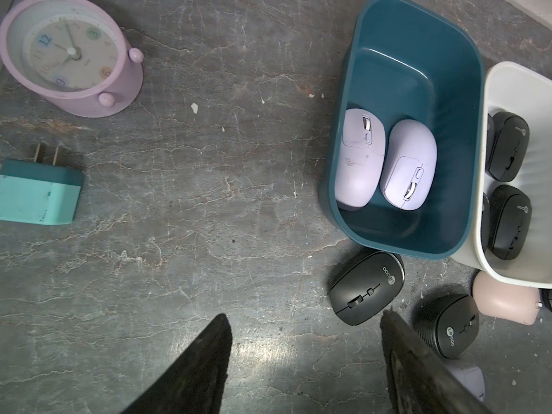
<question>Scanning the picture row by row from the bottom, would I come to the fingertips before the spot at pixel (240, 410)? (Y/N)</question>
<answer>N</answer>
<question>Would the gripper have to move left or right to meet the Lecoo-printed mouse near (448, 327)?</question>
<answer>right</answer>
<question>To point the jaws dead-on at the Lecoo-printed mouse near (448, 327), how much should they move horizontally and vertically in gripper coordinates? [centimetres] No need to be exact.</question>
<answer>17 cm to the right, 16 cm down</answer>
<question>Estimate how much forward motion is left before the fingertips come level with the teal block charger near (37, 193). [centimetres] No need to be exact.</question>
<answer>about 10 cm</answer>
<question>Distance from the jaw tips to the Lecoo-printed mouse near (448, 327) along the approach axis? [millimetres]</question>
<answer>about 116 mm</answer>
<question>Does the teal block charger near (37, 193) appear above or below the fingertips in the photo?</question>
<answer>above</answer>
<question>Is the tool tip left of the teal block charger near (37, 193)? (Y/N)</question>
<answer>N</answer>
